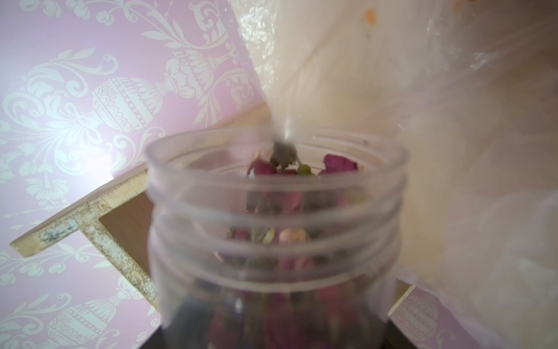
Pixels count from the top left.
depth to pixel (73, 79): 30 cm
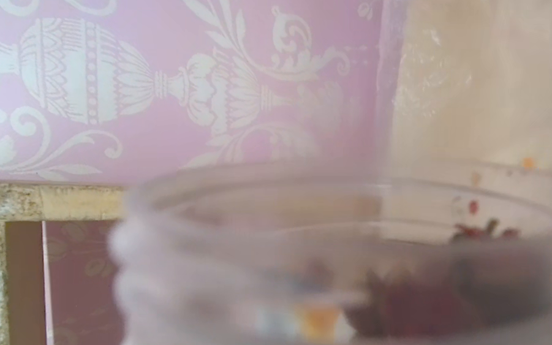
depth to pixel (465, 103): 19 cm
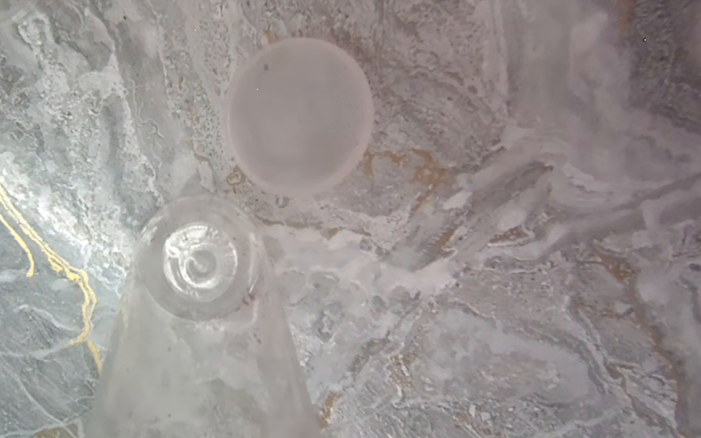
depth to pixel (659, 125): 25 cm
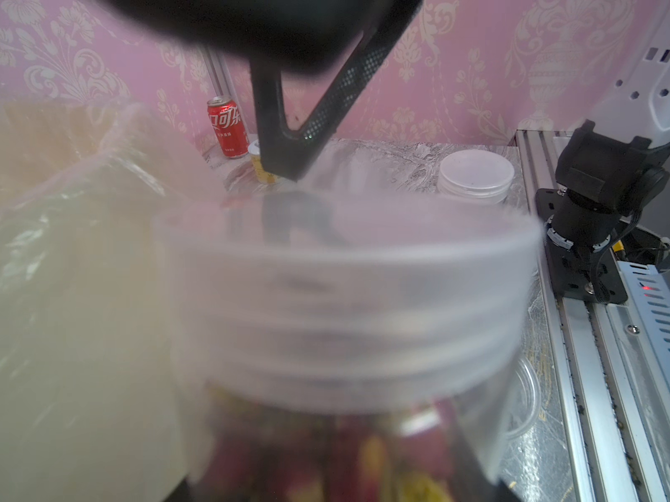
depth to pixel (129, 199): 10 cm
